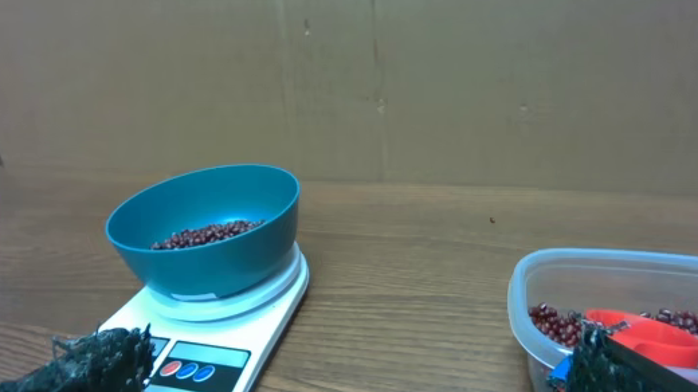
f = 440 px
Relative to my fingers, the red measuring scoop is on my right.
The gripper's remaining advance to be level with the bowl seen at (222, 195) is 0.35m.
The lateral move that lines the hand up with the bowl seen at (222, 195) is 0.15m left.
